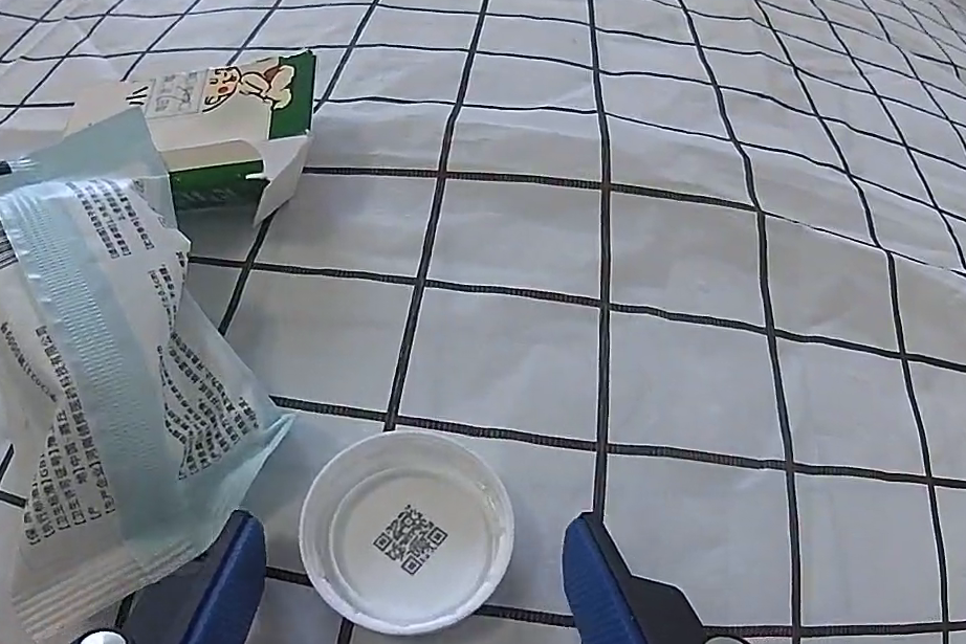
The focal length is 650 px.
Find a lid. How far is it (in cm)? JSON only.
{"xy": [404, 529], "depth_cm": 12.8}
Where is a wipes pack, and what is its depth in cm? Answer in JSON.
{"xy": [143, 429], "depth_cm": 11.5}
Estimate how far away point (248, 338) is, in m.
0.155
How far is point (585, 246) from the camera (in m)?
0.165
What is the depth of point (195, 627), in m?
0.081
